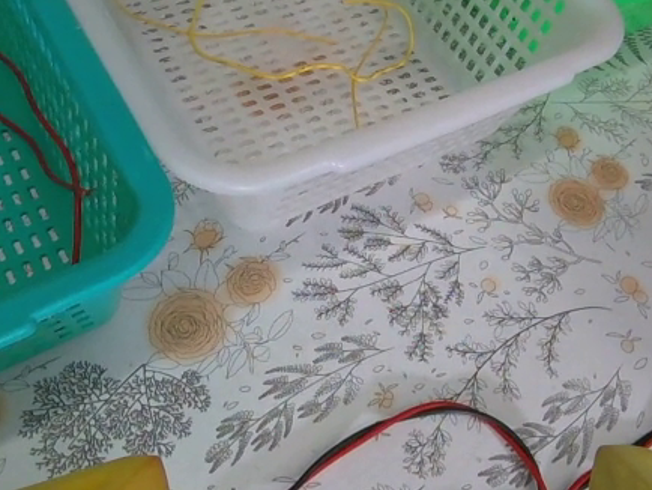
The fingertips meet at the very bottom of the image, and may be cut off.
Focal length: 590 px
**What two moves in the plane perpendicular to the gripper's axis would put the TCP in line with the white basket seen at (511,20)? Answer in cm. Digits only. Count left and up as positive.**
(-8.8, 5.0)

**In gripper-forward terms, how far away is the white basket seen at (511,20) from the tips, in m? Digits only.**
0.334

